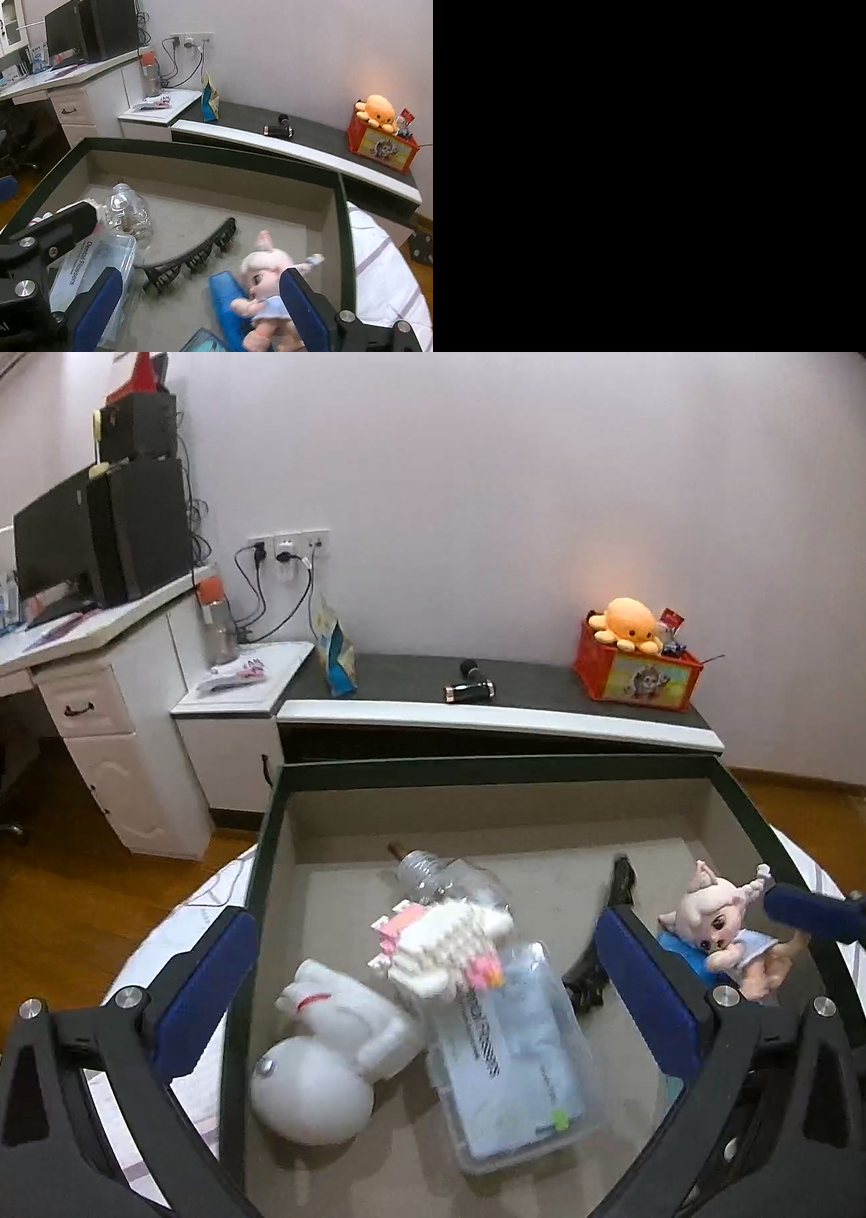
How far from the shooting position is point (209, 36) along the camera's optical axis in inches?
39.82

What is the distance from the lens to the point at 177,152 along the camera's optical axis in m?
0.22

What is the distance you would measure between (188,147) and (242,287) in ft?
0.44

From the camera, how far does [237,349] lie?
115 mm

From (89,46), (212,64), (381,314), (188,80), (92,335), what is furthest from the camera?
(188,80)

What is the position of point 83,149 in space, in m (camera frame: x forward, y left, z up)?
(0.234, 0.154, 0.036)

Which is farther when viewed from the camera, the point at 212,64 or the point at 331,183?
the point at 212,64

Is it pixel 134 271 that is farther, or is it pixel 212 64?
pixel 212 64

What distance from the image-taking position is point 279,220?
0.21 metres

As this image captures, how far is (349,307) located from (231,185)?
0.502 ft

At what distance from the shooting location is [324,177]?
0.20 m

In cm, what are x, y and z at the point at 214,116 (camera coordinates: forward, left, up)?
(101.6, 0.5, 27.1)

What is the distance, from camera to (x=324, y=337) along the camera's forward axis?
5.9 cm

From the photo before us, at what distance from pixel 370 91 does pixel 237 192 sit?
1.06 meters

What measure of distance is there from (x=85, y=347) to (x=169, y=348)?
9.5 cm

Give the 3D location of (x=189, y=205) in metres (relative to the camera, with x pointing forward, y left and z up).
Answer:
(0.228, 0.027, -0.030)

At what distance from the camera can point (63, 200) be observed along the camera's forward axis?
0.683 ft

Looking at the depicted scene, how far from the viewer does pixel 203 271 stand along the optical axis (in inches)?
6.84

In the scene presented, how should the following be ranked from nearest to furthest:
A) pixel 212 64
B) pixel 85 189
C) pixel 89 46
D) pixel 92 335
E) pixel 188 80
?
pixel 92 335
pixel 85 189
pixel 89 46
pixel 212 64
pixel 188 80

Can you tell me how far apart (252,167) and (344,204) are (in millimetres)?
89

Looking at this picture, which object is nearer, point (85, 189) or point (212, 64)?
point (85, 189)

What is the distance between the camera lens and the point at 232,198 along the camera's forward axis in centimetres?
22.9

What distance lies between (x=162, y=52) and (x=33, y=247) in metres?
1.32
